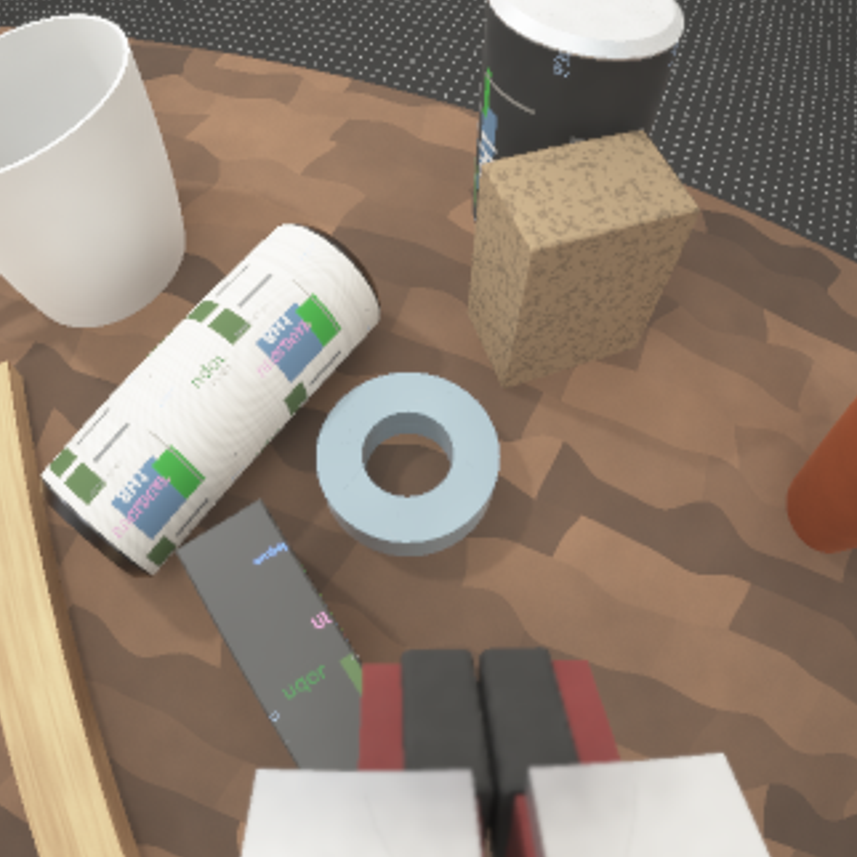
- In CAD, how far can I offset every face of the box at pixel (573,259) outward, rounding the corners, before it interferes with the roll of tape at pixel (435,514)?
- 2 centimetres
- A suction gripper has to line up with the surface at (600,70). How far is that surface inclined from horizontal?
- 89°
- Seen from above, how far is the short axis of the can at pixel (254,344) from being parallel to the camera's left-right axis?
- 36°
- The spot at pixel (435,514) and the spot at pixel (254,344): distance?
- 8 centimetres
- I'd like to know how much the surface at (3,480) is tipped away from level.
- 0°
